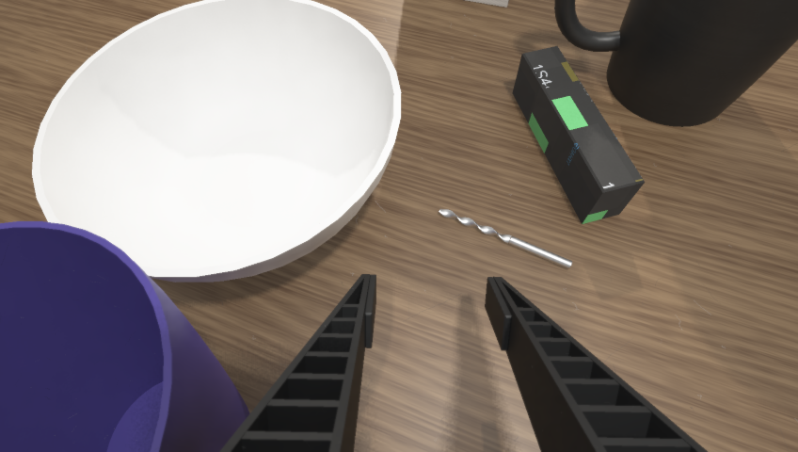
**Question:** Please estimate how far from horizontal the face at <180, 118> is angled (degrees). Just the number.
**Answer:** 46

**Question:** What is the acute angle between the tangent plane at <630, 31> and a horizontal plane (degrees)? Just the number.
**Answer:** 86

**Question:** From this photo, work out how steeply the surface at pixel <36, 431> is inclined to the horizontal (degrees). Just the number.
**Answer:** 79

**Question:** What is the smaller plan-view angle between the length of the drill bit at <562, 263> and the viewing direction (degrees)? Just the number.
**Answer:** 58

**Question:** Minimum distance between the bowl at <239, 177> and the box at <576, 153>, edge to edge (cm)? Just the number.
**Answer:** 7.6

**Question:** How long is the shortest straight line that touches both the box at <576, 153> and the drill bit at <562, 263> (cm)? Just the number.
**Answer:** 2.2

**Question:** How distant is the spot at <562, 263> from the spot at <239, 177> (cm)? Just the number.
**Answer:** 16.7

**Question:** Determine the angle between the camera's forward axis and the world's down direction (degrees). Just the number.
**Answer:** 28

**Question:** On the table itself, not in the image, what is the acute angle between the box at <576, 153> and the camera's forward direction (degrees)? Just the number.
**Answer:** 11

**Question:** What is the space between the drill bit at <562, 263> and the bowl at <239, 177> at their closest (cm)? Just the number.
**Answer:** 3.8

